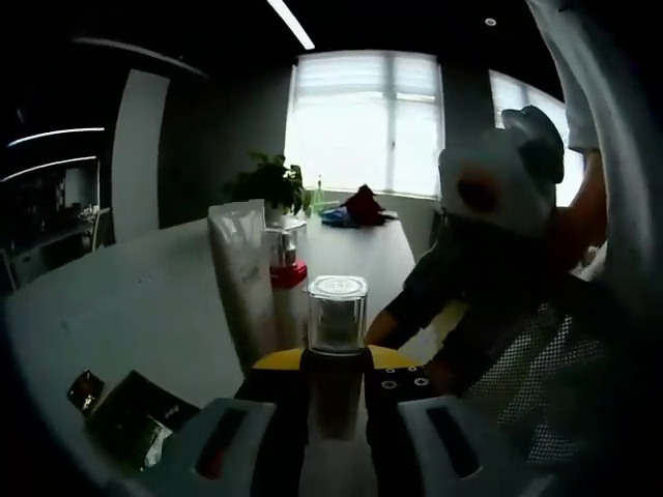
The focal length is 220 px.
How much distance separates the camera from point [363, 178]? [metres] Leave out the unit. 2.32
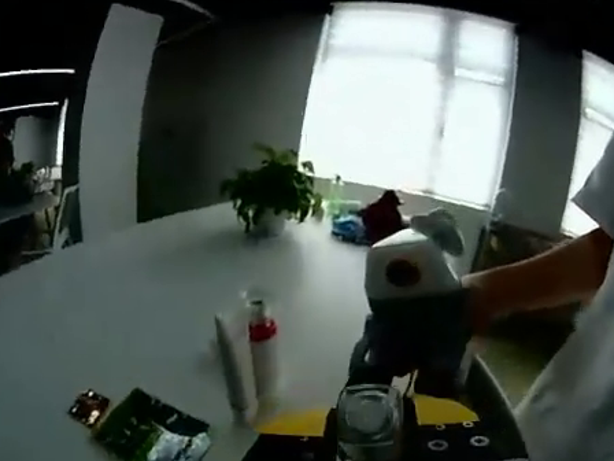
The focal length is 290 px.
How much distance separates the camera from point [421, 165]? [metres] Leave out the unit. 2.30
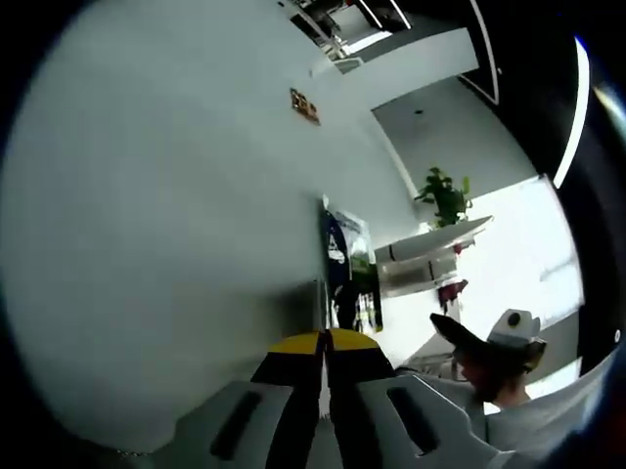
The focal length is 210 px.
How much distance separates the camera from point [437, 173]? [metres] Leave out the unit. 0.93
